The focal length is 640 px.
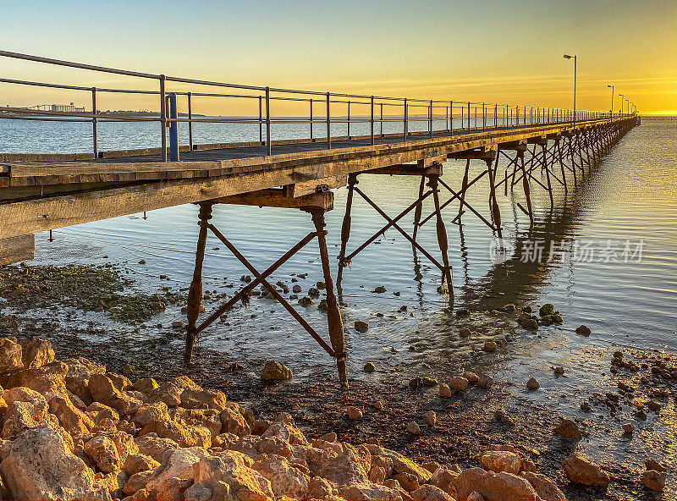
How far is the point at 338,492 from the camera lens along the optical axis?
4355 millimetres

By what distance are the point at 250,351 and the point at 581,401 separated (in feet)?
14.8

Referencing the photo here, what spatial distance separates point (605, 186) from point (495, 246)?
18077 mm

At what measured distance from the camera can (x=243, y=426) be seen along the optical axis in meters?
5.96

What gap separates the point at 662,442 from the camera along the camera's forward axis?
21.7ft

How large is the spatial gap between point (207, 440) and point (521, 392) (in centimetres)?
419

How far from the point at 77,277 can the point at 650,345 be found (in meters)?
11.1

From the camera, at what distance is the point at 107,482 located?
13.3ft

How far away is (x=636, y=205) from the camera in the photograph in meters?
25.2

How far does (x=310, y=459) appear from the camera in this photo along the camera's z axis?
4953 mm

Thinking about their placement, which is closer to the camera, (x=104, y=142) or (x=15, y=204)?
(x=15, y=204)

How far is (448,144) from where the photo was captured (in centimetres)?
1411

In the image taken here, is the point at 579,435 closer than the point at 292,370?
Yes

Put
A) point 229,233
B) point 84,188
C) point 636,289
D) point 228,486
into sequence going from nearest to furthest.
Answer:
1. point 228,486
2. point 84,188
3. point 636,289
4. point 229,233

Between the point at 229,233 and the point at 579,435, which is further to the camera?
the point at 229,233

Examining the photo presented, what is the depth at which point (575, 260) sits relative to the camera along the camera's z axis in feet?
52.0

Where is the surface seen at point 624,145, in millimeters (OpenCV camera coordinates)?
(34006, -12507, 75688)

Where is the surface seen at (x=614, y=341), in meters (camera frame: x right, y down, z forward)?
(4.24, 1.39, 9.77)

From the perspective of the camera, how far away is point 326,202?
8359mm

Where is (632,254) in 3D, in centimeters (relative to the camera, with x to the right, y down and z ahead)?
(743, 10, 1611)

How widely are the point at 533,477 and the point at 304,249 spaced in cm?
1233

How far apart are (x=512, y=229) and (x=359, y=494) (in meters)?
17.2

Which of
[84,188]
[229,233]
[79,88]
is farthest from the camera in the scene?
[229,233]
